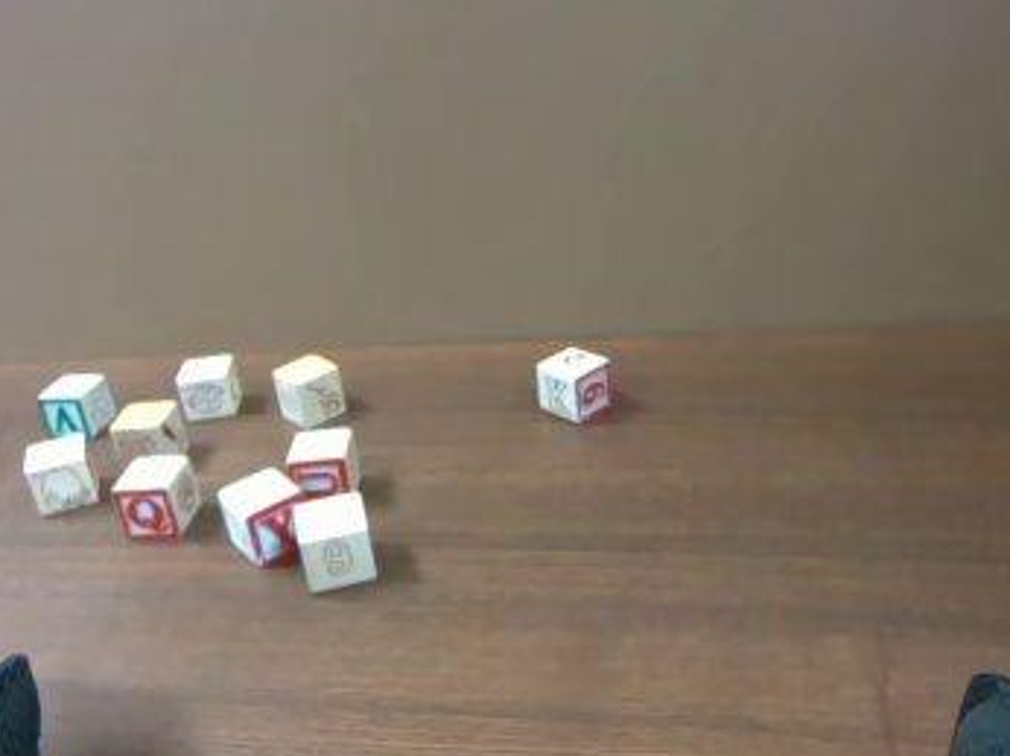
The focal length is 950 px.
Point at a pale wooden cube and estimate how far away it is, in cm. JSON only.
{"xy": [59, 474], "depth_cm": 49.5}
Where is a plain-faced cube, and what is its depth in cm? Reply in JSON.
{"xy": [573, 375], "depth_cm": 52.2}
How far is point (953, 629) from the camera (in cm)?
35.9
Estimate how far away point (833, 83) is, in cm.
54.8
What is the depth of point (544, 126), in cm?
58.2
